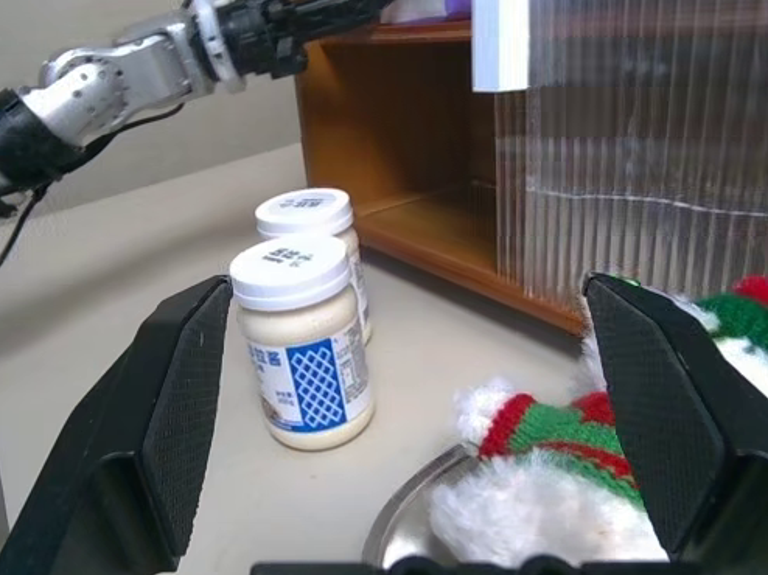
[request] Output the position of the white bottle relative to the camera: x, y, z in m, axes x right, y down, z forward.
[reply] (-0.027, 0.025, 0.278)
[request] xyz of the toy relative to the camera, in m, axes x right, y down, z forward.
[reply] (0.056, 0.068, 0.180)
